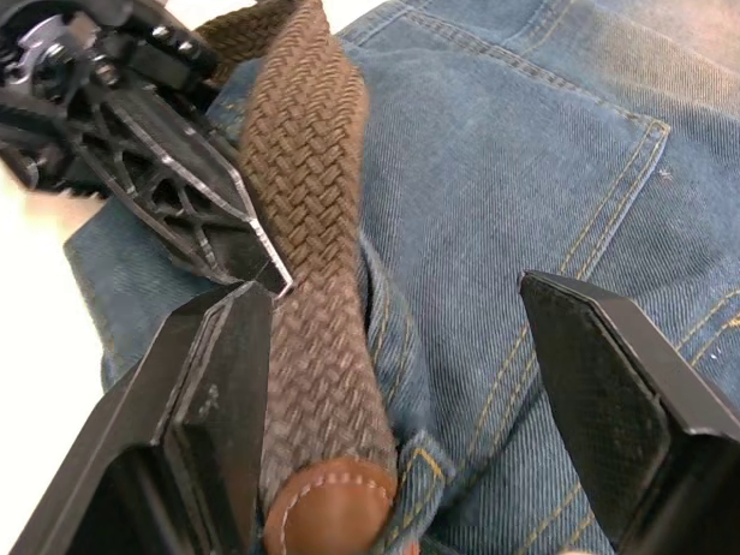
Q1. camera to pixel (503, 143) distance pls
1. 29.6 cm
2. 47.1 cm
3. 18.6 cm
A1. 3.

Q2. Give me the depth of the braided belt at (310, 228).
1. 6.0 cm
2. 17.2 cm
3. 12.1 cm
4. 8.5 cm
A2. 3.

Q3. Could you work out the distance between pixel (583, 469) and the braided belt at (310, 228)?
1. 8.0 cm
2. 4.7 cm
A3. 1.

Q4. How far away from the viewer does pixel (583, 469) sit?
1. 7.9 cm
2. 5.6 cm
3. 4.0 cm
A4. 1.

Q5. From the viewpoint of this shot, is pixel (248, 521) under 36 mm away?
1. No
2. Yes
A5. 1.

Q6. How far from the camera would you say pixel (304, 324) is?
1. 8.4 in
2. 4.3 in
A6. 2.

